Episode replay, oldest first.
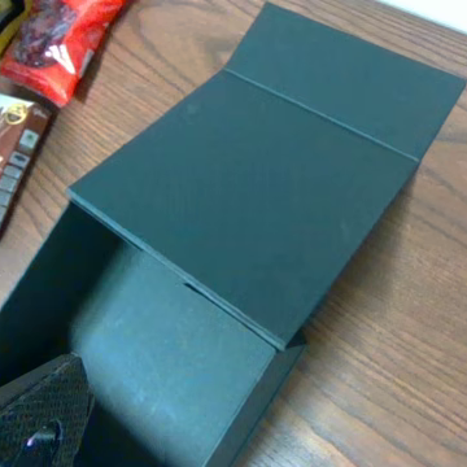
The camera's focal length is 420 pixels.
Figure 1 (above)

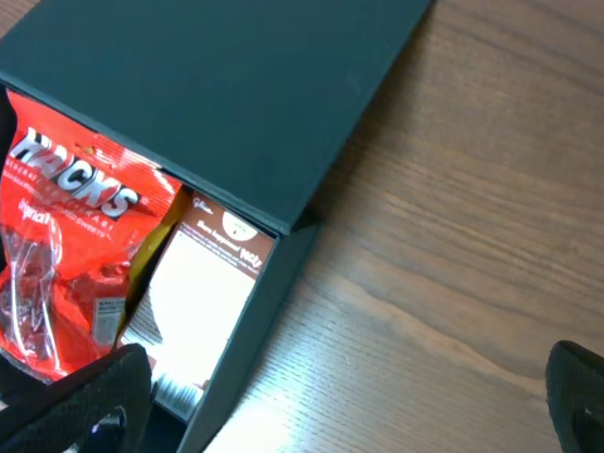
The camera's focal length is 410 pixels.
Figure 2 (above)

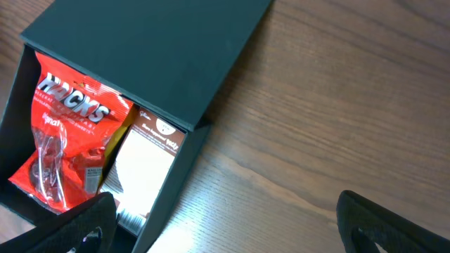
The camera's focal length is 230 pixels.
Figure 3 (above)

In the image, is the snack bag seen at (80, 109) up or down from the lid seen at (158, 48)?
Down.
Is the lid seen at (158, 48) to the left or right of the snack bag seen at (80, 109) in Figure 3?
Right.
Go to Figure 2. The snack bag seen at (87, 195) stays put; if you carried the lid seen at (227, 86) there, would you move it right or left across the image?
Left.
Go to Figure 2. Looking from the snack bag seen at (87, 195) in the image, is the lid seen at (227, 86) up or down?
Up.
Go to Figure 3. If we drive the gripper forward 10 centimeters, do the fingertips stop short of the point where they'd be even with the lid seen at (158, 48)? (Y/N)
Y.
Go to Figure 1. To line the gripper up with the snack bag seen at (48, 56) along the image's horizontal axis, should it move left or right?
Left.
